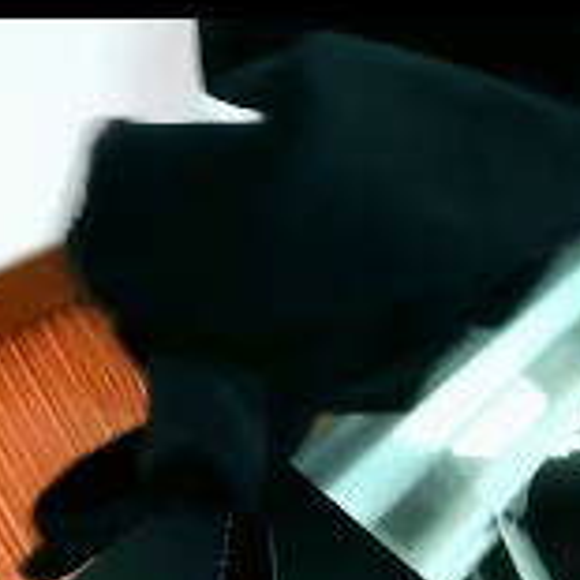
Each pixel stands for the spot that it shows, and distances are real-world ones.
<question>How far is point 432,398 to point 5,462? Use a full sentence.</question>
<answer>The segment joining point 432,398 and point 5,462 has a length of 13.5 inches.</answer>
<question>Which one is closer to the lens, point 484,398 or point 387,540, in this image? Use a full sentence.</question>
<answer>Of point 484,398 and point 387,540, the camera is closer to point 387,540.</answer>
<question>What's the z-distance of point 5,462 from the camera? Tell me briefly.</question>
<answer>Point 5,462 lies at roughly 17.7 inches from the camera.</answer>
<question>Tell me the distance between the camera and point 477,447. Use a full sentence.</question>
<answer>Seen from the camera, point 477,447 lies at a depth of 27.8 inches.</answer>
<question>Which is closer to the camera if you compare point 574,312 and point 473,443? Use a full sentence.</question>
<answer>Of point 574,312 and point 473,443, the one in front from the camera's view is point 473,443.</answer>
